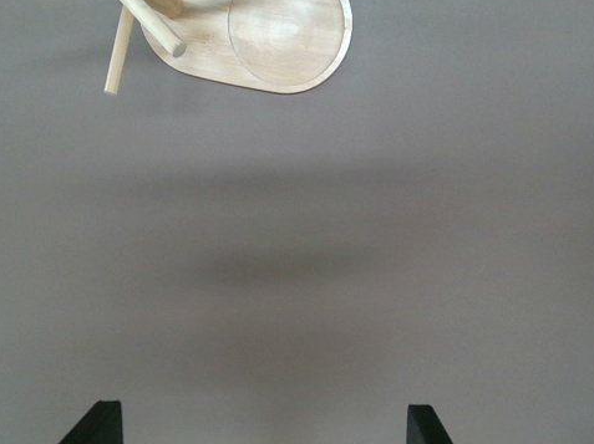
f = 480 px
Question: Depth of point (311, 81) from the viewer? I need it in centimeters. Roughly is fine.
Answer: 51 cm

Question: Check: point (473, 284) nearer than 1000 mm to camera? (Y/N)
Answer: Y

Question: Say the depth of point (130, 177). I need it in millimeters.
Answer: 540 mm

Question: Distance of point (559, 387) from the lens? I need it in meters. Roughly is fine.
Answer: 0.64 m

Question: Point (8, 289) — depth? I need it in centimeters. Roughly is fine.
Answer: 57 cm

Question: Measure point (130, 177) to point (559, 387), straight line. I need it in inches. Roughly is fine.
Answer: 24 in

